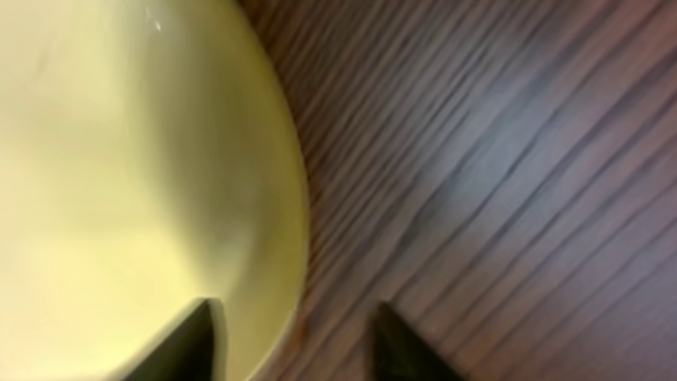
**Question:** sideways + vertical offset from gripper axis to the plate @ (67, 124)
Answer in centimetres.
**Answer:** Left by 5.7 cm and up by 3.4 cm.

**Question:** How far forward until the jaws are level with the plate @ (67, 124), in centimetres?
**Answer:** 3.2 cm.

